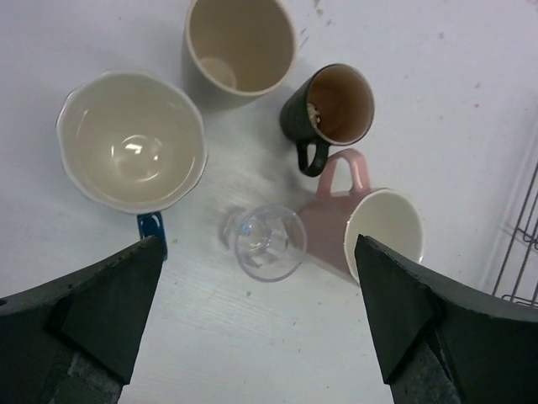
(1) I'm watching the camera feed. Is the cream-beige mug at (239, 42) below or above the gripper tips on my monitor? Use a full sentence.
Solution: The cream-beige mug at (239, 42) appears above the gripper tips in the 2D image.
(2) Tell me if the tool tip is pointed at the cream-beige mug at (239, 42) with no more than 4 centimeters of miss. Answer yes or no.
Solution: yes
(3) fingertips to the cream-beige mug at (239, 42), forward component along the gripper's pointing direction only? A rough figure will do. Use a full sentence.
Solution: The approach depth from the fingertips to the cream-beige mug at (239, 42) is about 8 inches.
